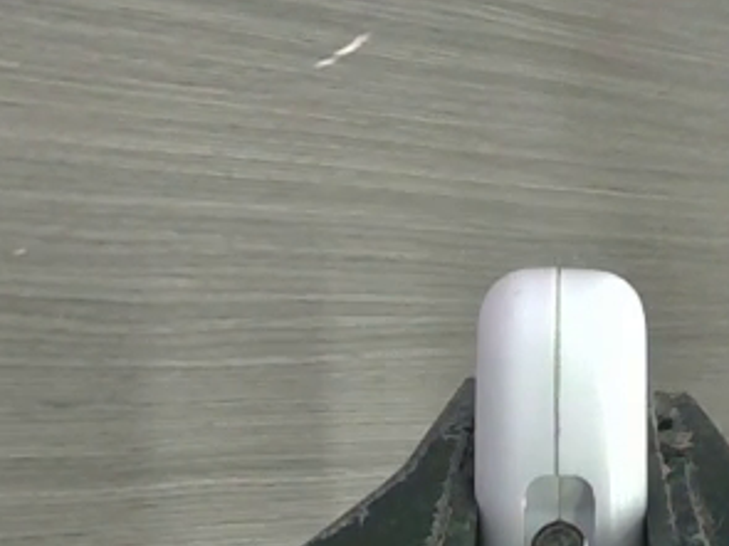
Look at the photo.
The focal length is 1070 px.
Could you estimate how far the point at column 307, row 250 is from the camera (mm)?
364 millimetres.
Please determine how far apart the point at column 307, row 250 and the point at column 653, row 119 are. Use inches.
6.4 inches.
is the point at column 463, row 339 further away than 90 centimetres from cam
No.
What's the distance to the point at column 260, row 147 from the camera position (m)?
0.369 metres.
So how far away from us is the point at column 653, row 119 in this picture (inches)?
17.0 inches.
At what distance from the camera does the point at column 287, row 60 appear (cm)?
38.1 centimetres.
